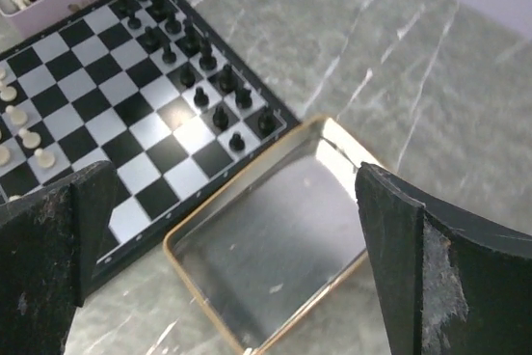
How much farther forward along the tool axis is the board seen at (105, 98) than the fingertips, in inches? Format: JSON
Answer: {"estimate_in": 8.5}
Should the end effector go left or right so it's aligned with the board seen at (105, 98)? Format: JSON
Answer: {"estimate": "left"}
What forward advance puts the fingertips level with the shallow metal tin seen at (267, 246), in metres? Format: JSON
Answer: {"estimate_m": 0.077}
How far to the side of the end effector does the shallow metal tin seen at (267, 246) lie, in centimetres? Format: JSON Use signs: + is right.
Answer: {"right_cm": 2.1}
